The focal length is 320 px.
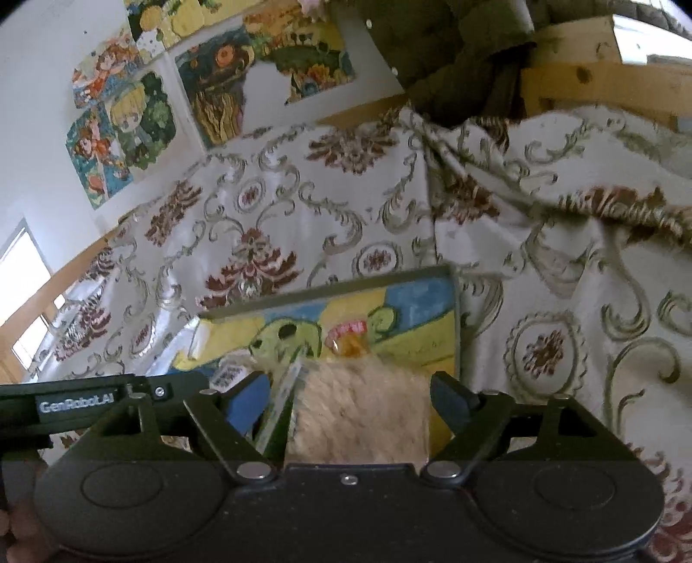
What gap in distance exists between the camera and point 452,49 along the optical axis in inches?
18.19

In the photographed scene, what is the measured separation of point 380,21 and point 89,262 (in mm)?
987

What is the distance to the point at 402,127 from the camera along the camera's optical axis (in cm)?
61.5

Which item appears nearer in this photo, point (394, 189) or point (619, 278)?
point (619, 278)

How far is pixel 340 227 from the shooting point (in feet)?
1.53

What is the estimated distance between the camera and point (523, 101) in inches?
16.80

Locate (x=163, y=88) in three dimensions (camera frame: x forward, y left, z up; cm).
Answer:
(77.3, 62.4, 69.8)

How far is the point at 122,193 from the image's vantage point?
0.94 metres

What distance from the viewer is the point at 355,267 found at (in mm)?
399

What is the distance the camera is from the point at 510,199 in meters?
0.34

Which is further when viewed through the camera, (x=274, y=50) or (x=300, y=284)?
(x=274, y=50)

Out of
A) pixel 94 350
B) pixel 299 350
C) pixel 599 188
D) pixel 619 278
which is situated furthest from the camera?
pixel 94 350

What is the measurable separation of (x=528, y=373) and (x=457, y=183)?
311 millimetres

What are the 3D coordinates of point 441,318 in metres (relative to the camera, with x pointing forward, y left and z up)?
(0.268, -0.077, -0.016)

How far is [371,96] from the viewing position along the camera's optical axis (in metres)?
0.87

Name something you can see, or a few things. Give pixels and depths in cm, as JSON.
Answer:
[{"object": "red-topped orange packet", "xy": [348, 338], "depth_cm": 21.5}, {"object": "tray", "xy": [337, 290], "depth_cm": 34.4}]

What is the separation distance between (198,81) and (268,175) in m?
0.62

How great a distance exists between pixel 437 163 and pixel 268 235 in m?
0.29
